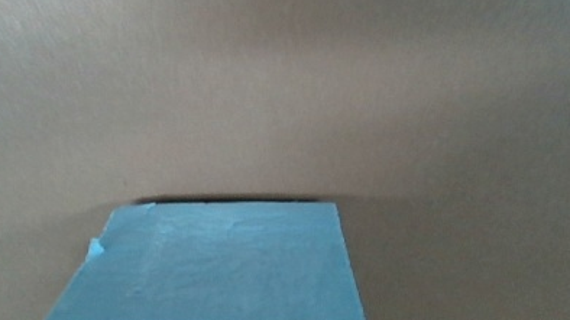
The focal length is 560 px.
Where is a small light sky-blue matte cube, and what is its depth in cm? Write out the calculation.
Location: (191, 294)
Edge pixels: (57, 302), (358, 294)
Apparent size = √((358 - 57)² + (302 - 294)²) = 301 px
Real size ≈ 6.2 cm
Depth = focal length · real size / apparent size = 560 · 6.2 / 301 = 11.5 cm
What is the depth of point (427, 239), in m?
0.162
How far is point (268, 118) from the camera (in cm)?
15.4
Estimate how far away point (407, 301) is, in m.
0.167
